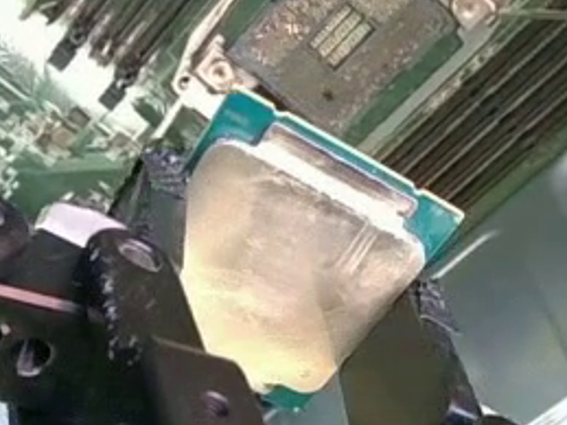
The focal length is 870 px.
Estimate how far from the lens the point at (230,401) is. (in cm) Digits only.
8.7
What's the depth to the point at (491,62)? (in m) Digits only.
0.307
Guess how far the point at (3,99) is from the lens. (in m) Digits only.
0.307
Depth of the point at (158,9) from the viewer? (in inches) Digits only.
11.5
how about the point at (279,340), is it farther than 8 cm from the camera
Yes
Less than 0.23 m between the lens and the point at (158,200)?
Yes
